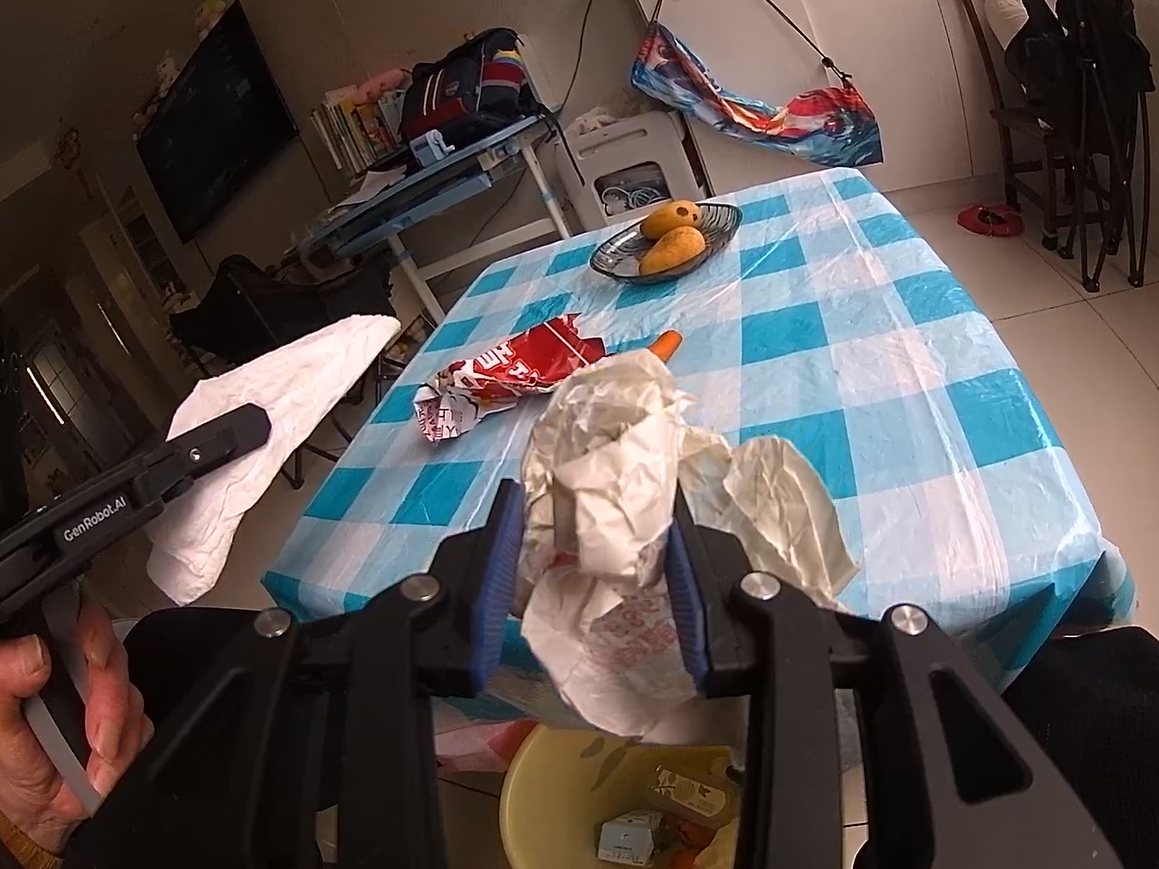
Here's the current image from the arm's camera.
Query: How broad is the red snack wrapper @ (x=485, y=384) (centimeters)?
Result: 4.0 centimeters.
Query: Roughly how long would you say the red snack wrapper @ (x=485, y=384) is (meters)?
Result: 0.129 meters.
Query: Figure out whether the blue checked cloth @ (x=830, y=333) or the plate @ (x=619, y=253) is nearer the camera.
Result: The blue checked cloth.
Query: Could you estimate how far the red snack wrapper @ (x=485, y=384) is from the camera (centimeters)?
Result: 33.2 centimeters.
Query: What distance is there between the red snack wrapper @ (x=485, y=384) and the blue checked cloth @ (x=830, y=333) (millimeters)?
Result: 225 millimeters.
